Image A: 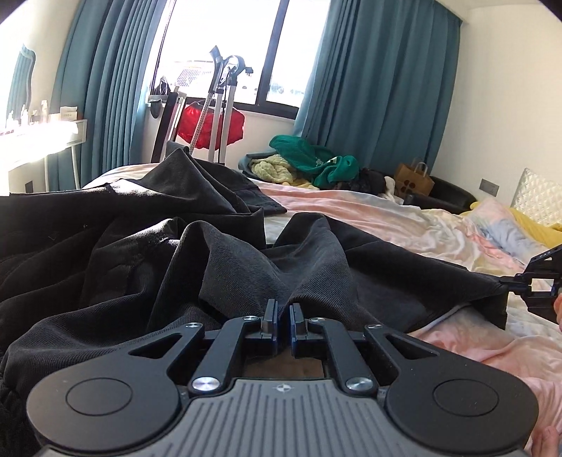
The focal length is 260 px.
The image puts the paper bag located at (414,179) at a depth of 70.3 inches.
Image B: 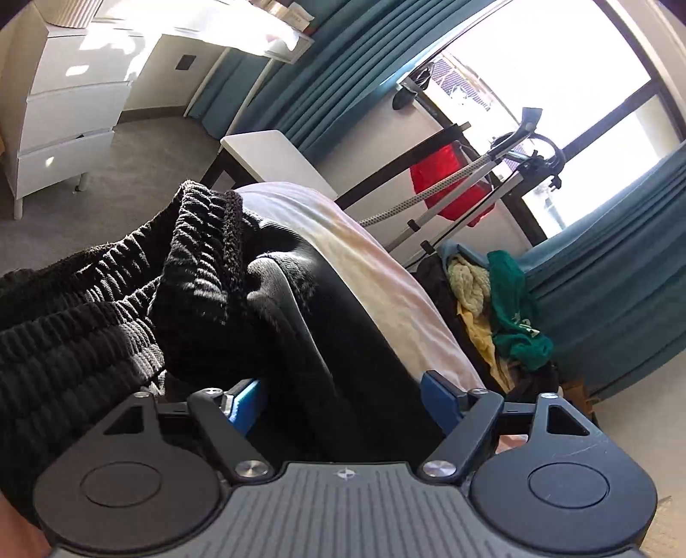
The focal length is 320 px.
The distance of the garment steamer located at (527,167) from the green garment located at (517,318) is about 31.8 inches.
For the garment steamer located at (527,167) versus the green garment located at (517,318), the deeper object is the green garment.
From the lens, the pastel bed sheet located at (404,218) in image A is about 30.4 inches away.
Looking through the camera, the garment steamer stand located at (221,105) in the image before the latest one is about 45.9 inches away.
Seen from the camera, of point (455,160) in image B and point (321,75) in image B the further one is point (321,75) in image B.
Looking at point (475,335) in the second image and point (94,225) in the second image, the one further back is point (475,335) in the second image.
